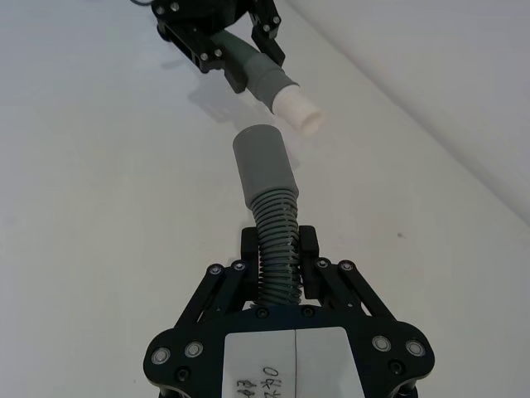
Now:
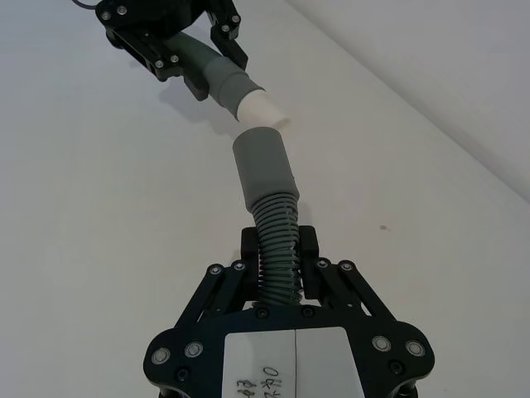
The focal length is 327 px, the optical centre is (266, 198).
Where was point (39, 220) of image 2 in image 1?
[96, 200]
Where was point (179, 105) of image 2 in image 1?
[222, 110]
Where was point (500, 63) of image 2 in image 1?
[514, 97]
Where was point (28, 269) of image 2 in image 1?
[87, 242]
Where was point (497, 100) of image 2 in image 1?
[509, 130]
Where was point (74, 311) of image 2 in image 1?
[128, 283]
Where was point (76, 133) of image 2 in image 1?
[129, 127]
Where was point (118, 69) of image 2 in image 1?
[167, 73]
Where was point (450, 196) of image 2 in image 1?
[464, 211]
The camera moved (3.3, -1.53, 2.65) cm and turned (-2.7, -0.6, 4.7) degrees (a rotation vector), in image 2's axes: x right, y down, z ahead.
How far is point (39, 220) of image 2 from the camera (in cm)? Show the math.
Same point in image 1: (96, 200)
Lens distortion: small
With the camera's turn undone = (96, 200) rotated by (2.7, 0.6, -4.7) degrees = (100, 198)
Shift in x = 100 - 39 = 61 px
Pixels from centre = 100 - 266 = -166 px
Depth = (focal length × move right - pixels from centre × move ahead) / shift = (327 × 3.3 - (-166) × 2.65) / 61 = (1079.1 - (-439.9)) / 61 = 1519 / 61 = 24.9 cm
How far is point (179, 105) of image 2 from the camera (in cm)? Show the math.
Same point in image 1: (222, 110)
Lens distortion: small
With the camera's turn undone = (222, 110) rotated by (2.7, 0.6, -4.7) degrees = (217, 97)
Shift in x = 217 - 179 = 38 px
Pixels from centre = 217 - 266 = -49 px
Depth = (focal length × move right - pixels from centre × move ahead) / shift = (327 × 3.3 - (-49) × 2.65) / 38 = (1079.1 - (-129.85)) / 38 = 1208.95 / 38 = 31.8 cm
